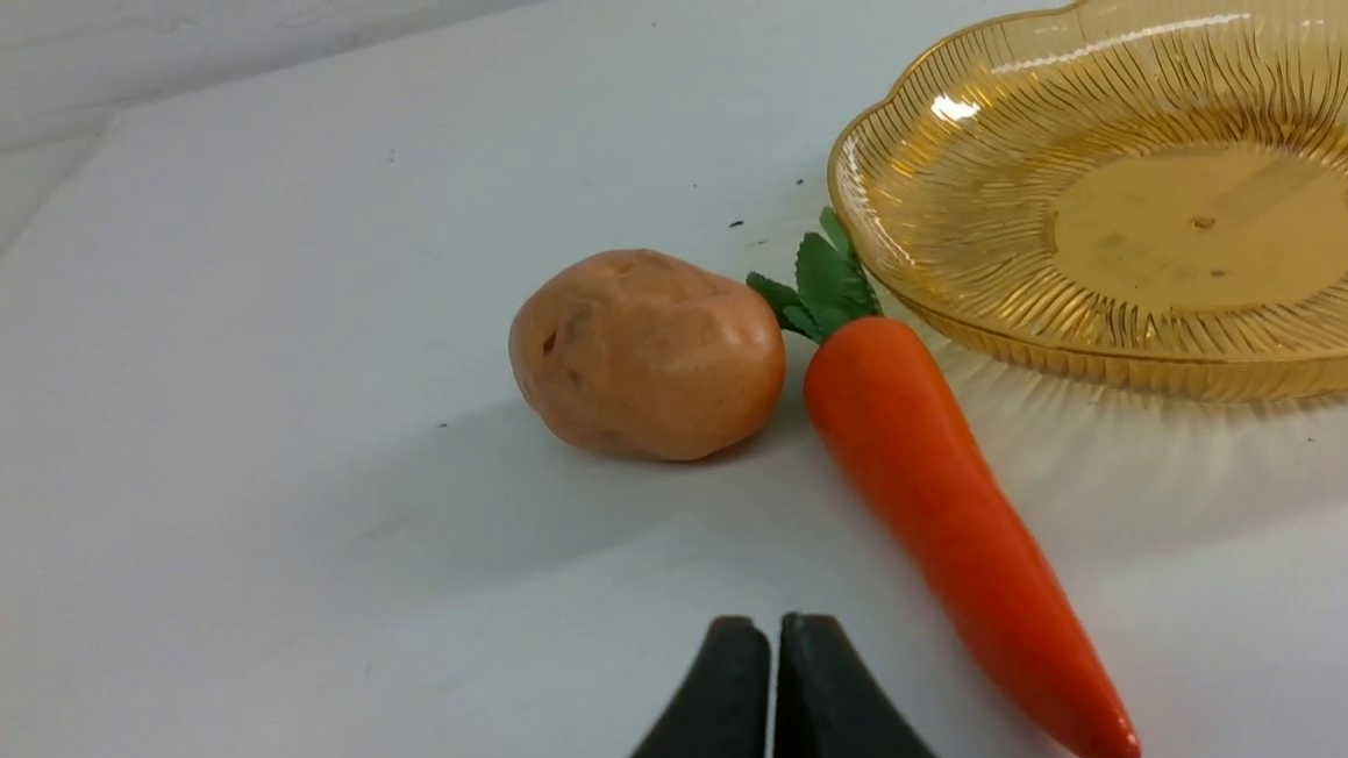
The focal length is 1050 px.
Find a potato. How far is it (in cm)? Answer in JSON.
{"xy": [647, 354], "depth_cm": 29.8}
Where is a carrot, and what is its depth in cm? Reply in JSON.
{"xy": [955, 510], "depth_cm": 26.2}
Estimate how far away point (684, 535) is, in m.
0.31
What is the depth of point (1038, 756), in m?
0.24
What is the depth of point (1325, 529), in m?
0.28
